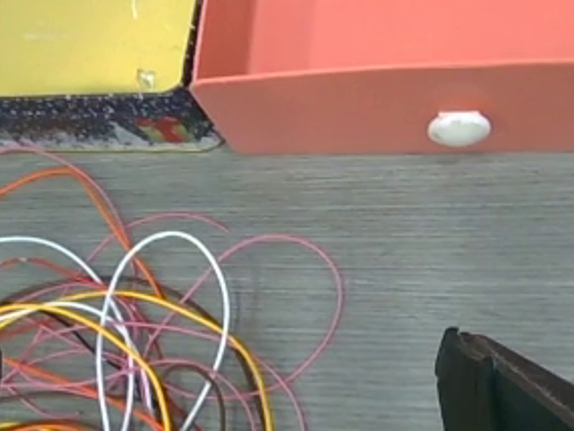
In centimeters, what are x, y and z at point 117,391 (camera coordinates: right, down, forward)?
(-6.9, 7.2, 31.4)

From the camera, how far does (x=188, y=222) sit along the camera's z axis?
1.090 feet

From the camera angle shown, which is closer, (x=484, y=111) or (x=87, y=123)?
(x=484, y=111)

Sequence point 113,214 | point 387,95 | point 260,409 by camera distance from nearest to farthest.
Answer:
point 387,95 < point 260,409 < point 113,214

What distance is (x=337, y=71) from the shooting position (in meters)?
0.263

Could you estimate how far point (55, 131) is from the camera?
331 millimetres

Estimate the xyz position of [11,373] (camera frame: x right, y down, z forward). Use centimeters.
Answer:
(-11.6, 6.7, 32.2)

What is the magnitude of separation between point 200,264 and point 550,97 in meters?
0.148

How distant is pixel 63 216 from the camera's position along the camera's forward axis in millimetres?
344

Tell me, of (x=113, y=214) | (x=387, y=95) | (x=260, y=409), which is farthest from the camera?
(x=113, y=214)

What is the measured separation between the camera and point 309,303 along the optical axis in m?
0.312

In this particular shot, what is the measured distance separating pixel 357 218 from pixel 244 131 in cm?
5.7

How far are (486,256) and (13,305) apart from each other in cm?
19.8

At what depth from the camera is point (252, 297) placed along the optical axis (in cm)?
31.7

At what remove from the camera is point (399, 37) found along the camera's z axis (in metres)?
0.338

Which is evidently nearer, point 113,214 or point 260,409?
point 260,409

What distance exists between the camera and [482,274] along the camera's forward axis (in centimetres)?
30.3

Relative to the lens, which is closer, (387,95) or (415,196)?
(387,95)

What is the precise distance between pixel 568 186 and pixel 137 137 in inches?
6.79

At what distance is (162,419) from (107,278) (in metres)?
0.066

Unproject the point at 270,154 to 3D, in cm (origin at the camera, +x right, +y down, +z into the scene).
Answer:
(-0.7, -2.5, 33.4)

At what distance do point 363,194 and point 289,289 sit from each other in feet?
0.159

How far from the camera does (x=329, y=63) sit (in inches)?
13.39
